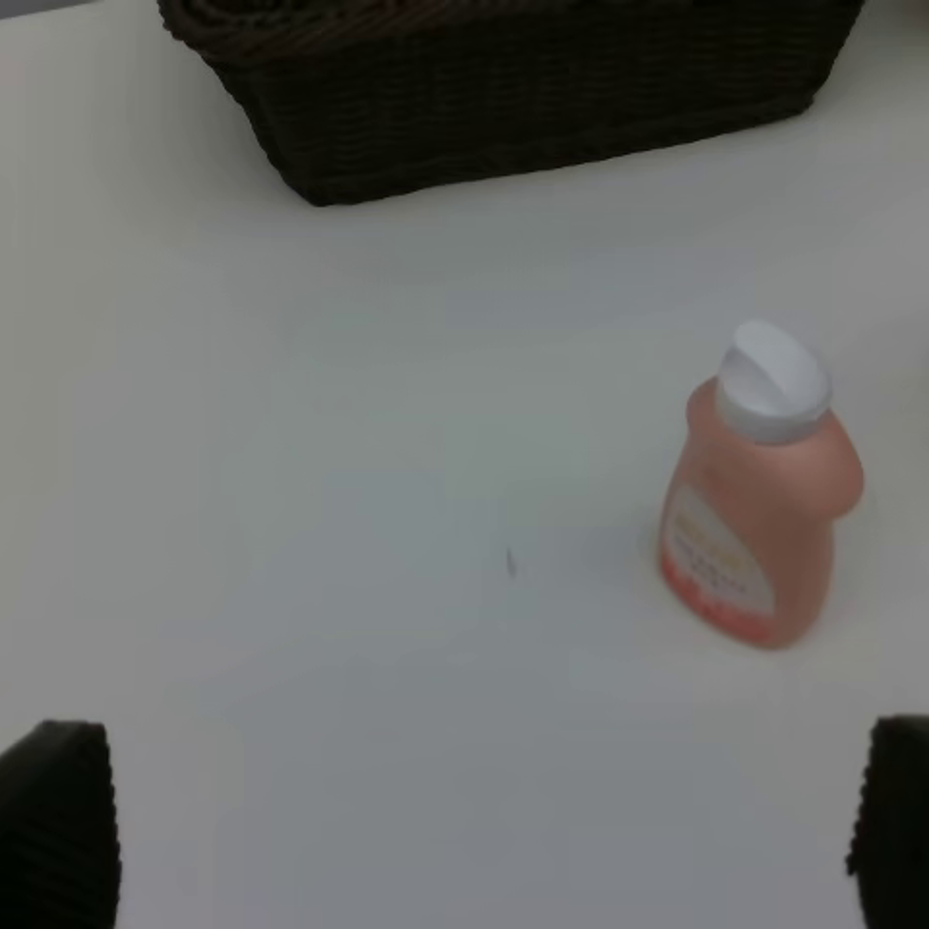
Query: When you look at this picture and think about how far things are from the camera, which would you say is nearer, the bottle @ (759,494) or the dark basket @ (504,99)?
Result: The bottle
Query: how wide the bottle @ (759,494) is?
Result: ~4.8 centimetres
